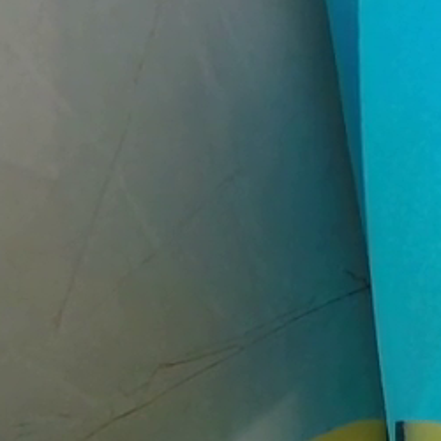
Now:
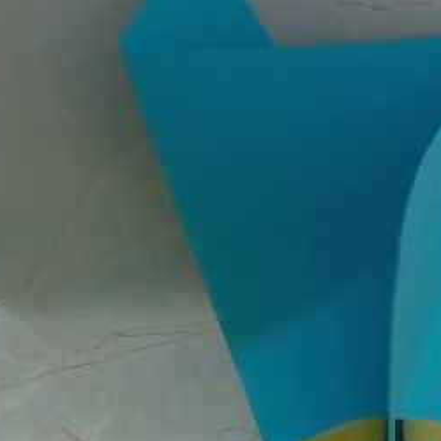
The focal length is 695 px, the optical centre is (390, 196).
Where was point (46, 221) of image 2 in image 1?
[65, 237]
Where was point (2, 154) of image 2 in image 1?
[1, 160]
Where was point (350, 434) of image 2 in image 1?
on the gripper
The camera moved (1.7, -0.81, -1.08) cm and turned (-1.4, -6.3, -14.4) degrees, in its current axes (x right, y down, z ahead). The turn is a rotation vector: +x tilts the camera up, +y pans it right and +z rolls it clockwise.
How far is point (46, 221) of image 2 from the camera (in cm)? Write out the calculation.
Match in image 1: (65, 237)
Lens distortion: small
Without the rotation = (65, 237) rotated by (1.4, 6.3, 14.4) degrees = (155, 149)
Shift in x = 155 - 46 = 109 px
Pixels from centre = 155 - 390 = -235 px
Depth = (focal length · move right - pixels from centre · move ahead) / shift = (695 · 1.7 - (-235) · (-1.08)) / 109 = (1181.5 - 253.8) / 109 = 927.7 / 109 = 8.5 cm
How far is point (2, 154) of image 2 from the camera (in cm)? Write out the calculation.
Match in image 1: (1, 160)
Lens distortion: too large to triangulate
Depth by eye ≈ 7.7 cm
